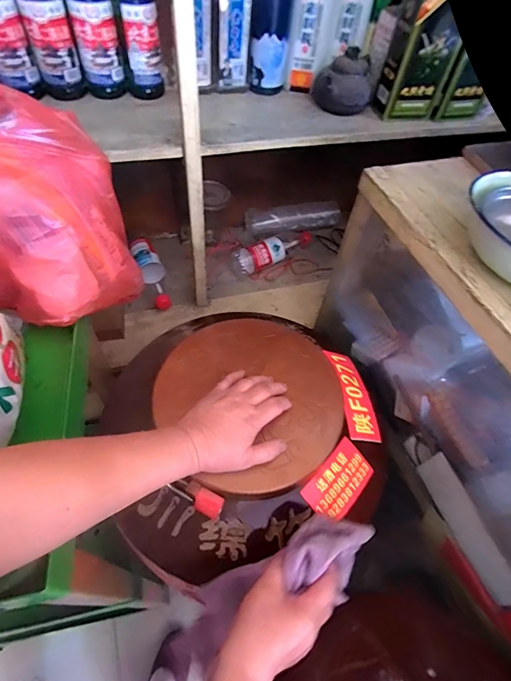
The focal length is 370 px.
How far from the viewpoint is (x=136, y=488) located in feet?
1.049

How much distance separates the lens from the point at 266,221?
3.077 ft

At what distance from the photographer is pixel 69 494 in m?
0.264

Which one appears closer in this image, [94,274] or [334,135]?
[94,274]

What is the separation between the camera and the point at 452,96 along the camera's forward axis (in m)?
0.625

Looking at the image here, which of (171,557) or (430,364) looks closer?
(171,557)

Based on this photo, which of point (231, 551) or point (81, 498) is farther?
point (231, 551)

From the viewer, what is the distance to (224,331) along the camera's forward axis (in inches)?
20.01

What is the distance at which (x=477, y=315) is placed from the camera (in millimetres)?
360

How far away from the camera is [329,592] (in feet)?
1.128

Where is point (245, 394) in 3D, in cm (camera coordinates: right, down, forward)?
(-1.1, 6.1, 41.5)

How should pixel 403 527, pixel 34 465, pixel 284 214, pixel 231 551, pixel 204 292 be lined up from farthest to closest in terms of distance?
pixel 284 214 > pixel 204 292 > pixel 403 527 > pixel 231 551 > pixel 34 465

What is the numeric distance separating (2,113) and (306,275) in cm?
65.2

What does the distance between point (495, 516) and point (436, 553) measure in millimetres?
148

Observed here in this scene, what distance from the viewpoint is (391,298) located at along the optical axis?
64.2 centimetres

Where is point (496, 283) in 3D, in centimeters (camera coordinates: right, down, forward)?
(24.6, -5.8, 37.5)

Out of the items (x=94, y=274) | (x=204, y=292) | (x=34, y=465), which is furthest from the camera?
(x=204, y=292)

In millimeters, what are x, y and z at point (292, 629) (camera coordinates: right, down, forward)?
(31, 247, 314)

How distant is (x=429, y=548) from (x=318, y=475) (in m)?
0.233

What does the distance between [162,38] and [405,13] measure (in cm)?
36.9

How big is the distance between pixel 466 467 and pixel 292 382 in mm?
236

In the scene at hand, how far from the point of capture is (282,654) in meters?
0.307

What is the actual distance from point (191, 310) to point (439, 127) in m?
0.589
